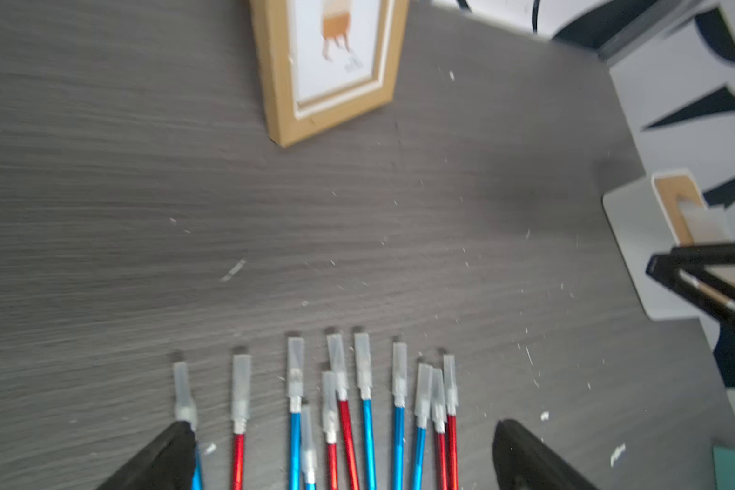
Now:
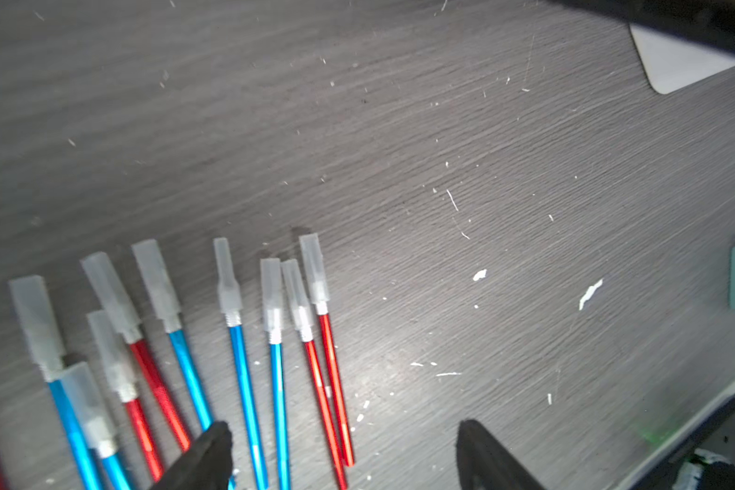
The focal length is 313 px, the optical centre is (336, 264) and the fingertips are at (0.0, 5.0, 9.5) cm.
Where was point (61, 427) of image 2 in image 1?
[286, 449]
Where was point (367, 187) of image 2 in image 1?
[480, 332]
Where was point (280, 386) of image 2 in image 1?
[420, 463]
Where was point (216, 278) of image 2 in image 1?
[394, 369]
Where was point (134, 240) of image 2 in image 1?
[355, 330]
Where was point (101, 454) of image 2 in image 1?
[307, 479]
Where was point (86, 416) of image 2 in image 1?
[307, 445]
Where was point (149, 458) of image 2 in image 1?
out of view
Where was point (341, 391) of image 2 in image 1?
[456, 480]
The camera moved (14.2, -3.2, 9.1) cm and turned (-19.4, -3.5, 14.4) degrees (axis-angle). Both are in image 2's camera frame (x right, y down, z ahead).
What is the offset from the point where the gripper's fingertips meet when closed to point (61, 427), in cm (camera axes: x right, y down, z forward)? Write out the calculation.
Match in image 1: (286, 449)
Lens distortion: small
Corrected for the turn = (286, 449) rotated by (19.4, 3.5, -14.4) degrees = (340, 330)
Shift in x = 340 - 61 = 279 px
Pixels from centre = 340 - 336 = 4 px
Depth = (focal length · move right - pixels from centre · move ahead) / shift = (313 · 14.2 - 4 · 9.1) / 279 = (4444.6 - 36.4) / 279 = 4408.2 / 279 = 15.8 cm
Right of the camera ≈ -14.0 cm
Down from the camera ≈ 7.7 cm
From the fingertips = (right, down, depth) - fingertips = (-14.0, 7.7, 15.8) - (0.0, 5.0, 9.5) = (-14.0, 2.7, 6.3) cm
Is that point where the fingertips would close? no
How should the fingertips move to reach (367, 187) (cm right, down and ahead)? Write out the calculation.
Match in image 1: (480, 332)
Lens distortion: small
Corrected for the turn = (480, 332) rotated by (19.4, 3.5, -14.4) degrees = (504, 184)
Shift in x = 504 - 367 = 137 px
Pixels from centre = 504 - 336 = 168 px
Depth = (focal length · move right - pixels from centre · move ahead) / shift = (313 · 14.2 - 168 · 9.1) / 137 = (4444.6 - 1528.8) / 137 = 2915.8 / 137 = 21.3 cm
Right of the camera ≈ 2.1 cm
Down from the camera ≈ -4.9 cm
From the fingertips = (right, down, depth) - fingertips = (2.1, -4.9, 21.3) - (0.0, 5.0, 9.5) = (2.1, -9.9, 11.8) cm
Is that point where the fingertips would close? no
